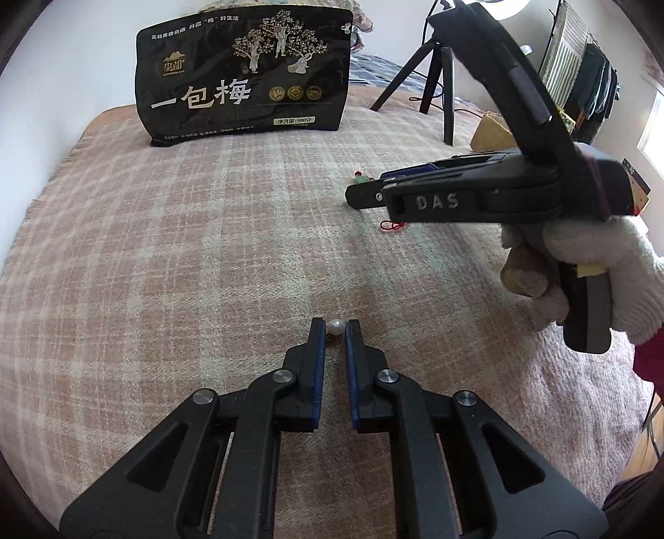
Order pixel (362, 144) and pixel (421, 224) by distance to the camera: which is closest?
pixel (421, 224)

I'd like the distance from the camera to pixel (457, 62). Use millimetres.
1275 millimeters

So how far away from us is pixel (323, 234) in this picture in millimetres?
165 millimeters

